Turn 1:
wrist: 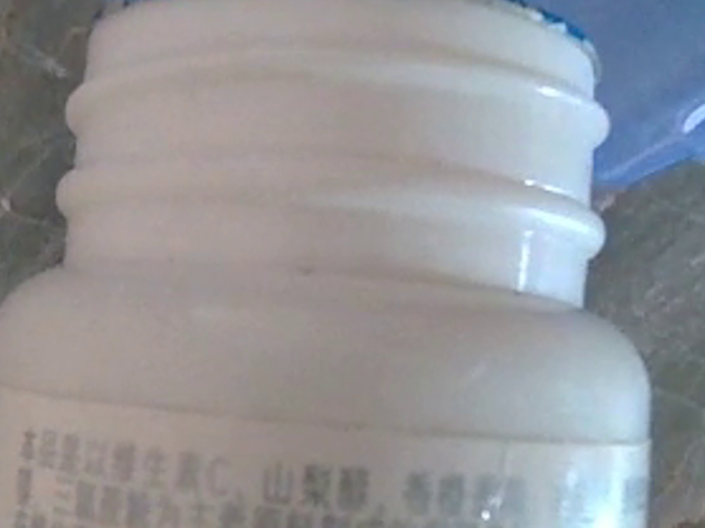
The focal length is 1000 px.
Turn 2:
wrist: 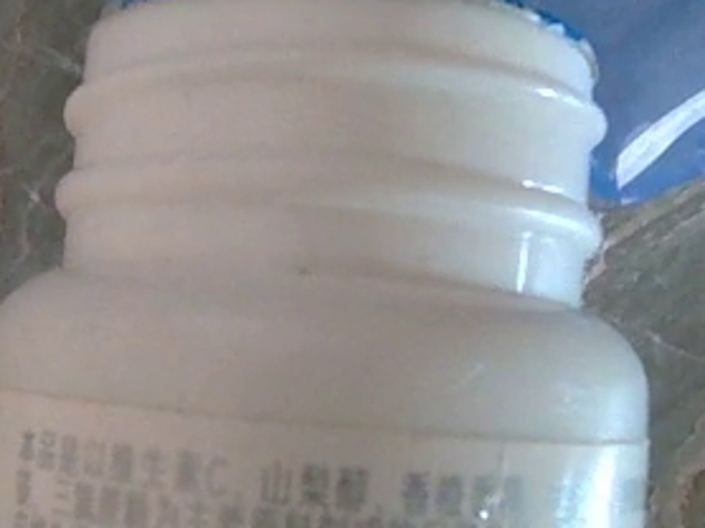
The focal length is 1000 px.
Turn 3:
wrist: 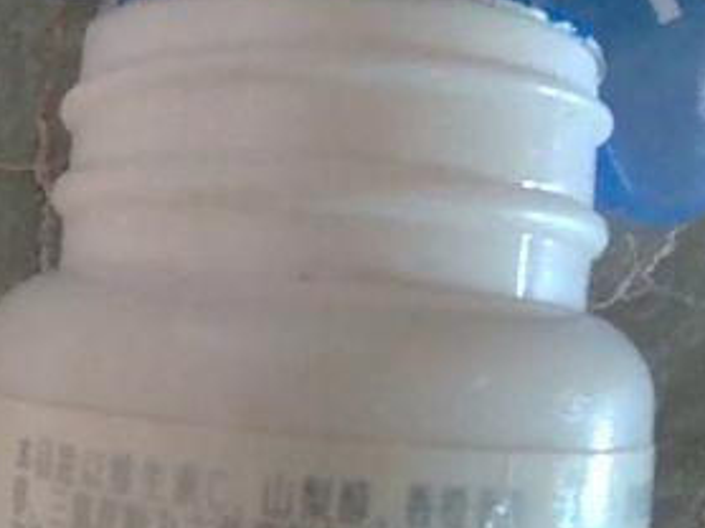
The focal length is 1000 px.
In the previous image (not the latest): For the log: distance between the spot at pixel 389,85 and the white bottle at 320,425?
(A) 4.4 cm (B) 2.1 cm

B

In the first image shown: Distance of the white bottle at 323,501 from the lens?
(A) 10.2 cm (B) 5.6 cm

B

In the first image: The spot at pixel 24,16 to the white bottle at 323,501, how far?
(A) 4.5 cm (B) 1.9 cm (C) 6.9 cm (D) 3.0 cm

C

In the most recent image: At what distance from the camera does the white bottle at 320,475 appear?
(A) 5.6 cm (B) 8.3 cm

A

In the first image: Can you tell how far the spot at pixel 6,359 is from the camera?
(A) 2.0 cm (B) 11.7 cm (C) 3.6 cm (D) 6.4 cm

D

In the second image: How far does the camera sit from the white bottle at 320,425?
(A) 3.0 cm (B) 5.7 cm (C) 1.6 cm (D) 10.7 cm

B

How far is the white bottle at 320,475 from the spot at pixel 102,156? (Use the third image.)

2.6 cm

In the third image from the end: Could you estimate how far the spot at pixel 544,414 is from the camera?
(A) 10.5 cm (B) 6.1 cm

B

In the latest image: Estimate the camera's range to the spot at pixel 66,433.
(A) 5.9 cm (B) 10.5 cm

A

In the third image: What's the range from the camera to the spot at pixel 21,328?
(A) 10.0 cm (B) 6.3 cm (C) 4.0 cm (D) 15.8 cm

B

